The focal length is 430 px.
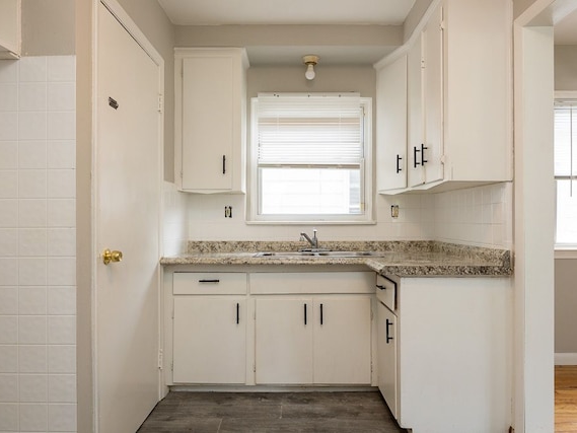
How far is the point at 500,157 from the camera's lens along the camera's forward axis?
215 centimetres

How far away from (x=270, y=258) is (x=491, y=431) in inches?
59.2

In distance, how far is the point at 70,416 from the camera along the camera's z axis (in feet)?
5.43

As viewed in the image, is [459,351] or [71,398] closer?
[71,398]

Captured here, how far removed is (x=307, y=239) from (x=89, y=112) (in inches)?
74.5

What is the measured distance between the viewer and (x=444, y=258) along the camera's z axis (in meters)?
2.72

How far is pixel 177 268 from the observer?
8.96ft

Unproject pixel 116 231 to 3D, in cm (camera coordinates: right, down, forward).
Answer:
(-80, 7, 198)

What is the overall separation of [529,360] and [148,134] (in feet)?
7.61

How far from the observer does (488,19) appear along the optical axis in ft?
7.04

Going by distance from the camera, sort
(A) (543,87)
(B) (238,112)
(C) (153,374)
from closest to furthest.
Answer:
(A) (543,87)
(C) (153,374)
(B) (238,112)

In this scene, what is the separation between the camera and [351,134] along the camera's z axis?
11.3ft

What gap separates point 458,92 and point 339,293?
4.44 ft

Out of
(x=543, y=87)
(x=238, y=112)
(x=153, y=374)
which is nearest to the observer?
(x=543, y=87)

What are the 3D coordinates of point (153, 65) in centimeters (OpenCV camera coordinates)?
(-81, -91, 258)

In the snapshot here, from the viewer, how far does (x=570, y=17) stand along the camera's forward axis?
283 centimetres

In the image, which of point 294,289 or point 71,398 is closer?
point 71,398

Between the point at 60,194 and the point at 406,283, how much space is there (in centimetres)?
161

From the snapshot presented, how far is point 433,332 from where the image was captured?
2.15 metres

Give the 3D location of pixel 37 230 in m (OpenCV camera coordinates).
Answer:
(-0.97, 0.05, 1.65)

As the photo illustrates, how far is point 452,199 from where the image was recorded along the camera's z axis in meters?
2.89

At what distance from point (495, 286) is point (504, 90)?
98 centimetres

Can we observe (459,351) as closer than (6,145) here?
No
